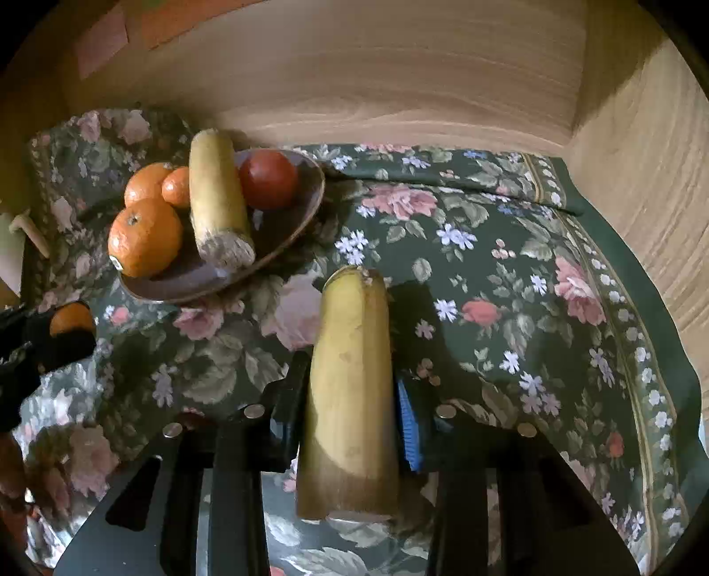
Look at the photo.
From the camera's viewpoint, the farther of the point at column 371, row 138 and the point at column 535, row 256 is the point at column 371, row 138.
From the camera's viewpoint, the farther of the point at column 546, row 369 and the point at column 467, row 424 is the point at column 546, row 369.
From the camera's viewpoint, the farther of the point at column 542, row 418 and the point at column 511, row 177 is the point at column 511, row 177.
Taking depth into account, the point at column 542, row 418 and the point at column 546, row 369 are 3.0cm apart.
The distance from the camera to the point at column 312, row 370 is 9.9cm.
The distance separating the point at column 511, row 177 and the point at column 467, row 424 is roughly 23.8cm.
